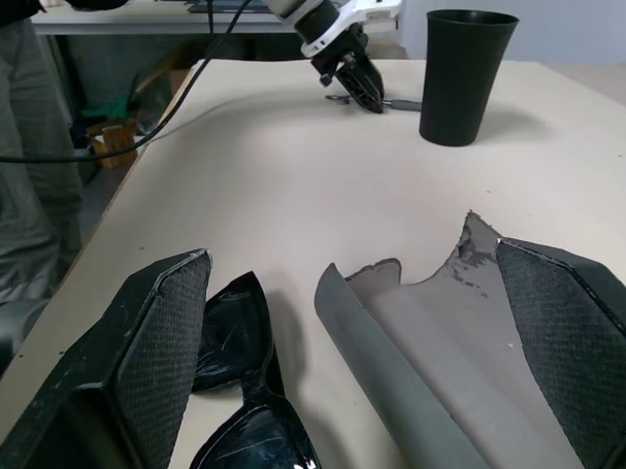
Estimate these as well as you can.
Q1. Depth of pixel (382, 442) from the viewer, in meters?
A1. Roughly 0.174 meters.

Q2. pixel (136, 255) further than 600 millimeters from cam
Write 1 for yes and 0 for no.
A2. 0

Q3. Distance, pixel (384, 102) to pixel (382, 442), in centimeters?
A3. 42.4 centimeters or so.

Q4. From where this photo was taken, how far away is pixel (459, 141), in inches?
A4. I'd say 16.6 inches.

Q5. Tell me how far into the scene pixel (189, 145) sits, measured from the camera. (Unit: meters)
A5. Close to 0.418 meters.

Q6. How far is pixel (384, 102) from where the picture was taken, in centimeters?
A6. 50.7 centimeters or so.

